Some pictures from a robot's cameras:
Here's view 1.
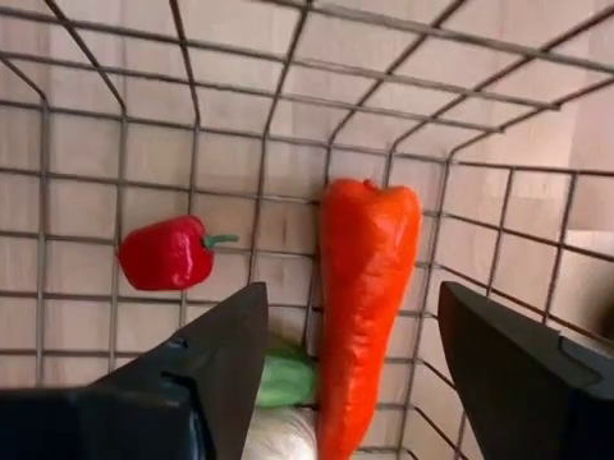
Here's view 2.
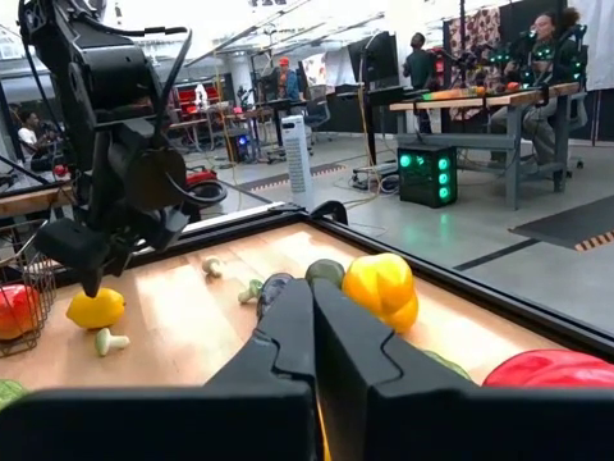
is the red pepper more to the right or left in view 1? Left.
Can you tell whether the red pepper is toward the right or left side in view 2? Right.
